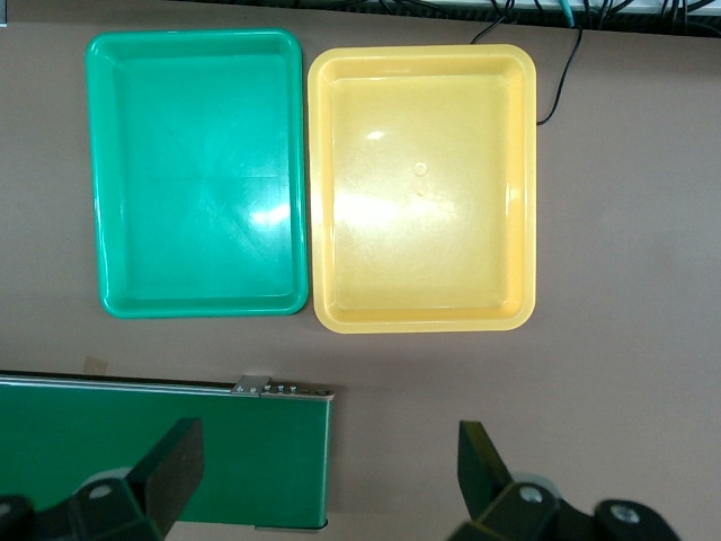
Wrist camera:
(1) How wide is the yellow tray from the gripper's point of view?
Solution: 26.5 cm
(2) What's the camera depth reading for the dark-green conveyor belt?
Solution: 49.0 cm
